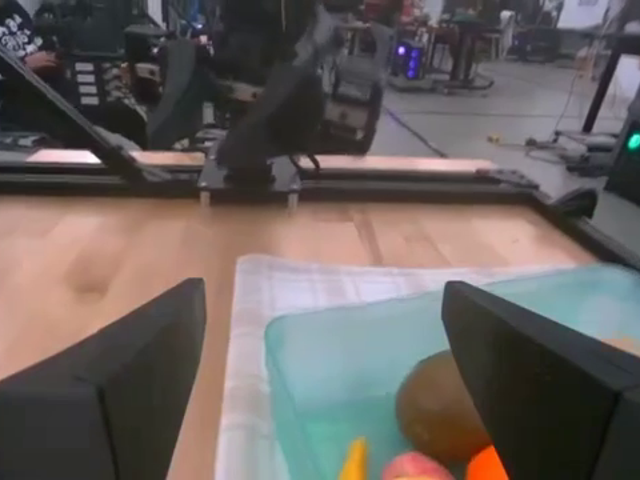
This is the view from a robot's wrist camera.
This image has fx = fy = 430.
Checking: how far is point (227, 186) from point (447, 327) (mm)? About 440 mm.
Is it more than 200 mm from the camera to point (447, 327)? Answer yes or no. No.
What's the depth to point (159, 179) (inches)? About 20.3 in.
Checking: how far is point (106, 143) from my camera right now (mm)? About 488 mm.
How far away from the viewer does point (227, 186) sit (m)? About 0.515 m.
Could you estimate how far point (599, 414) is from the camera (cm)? About 6.6 cm.
